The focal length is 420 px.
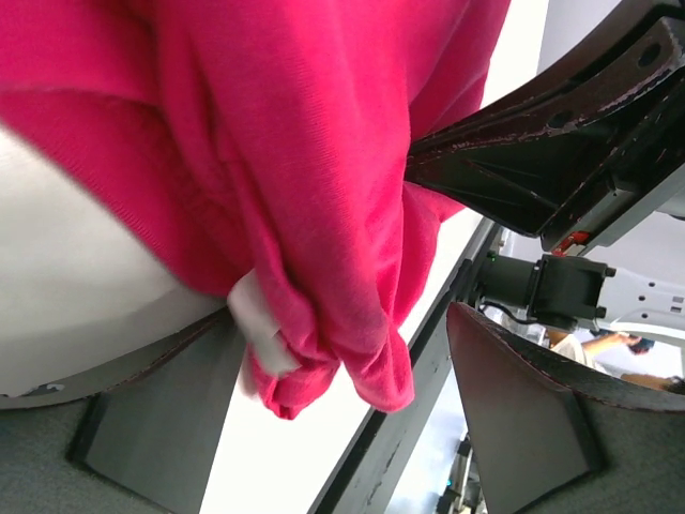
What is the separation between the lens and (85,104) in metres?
0.081

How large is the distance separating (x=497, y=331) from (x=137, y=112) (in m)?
0.102

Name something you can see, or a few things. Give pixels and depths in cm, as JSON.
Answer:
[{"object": "pink cloth", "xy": [332, 322], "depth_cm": 12.6}, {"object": "white label", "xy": [260, 327], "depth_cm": 12.0}]

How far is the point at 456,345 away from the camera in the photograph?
0.139 m

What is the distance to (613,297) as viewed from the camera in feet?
1.501

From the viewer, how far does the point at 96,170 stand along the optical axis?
86 millimetres

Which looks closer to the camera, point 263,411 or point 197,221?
point 197,221

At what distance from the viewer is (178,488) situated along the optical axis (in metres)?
0.098

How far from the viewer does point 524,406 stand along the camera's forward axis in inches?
3.35

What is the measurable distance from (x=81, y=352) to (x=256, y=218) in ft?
0.164

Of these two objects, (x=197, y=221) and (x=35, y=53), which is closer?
(x=35, y=53)

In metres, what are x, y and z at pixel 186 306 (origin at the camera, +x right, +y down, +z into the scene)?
(-0.045, 0.012, 0.118)

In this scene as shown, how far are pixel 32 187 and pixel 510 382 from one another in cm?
10.4

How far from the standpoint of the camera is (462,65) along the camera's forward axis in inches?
7.66

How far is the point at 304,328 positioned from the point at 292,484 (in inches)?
5.12

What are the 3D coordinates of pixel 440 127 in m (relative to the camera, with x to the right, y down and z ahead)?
(0.050, -0.071, 0.220)

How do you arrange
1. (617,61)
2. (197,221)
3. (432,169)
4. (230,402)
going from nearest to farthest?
(197,221) → (230,402) → (617,61) → (432,169)

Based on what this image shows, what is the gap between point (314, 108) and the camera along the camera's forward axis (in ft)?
0.298
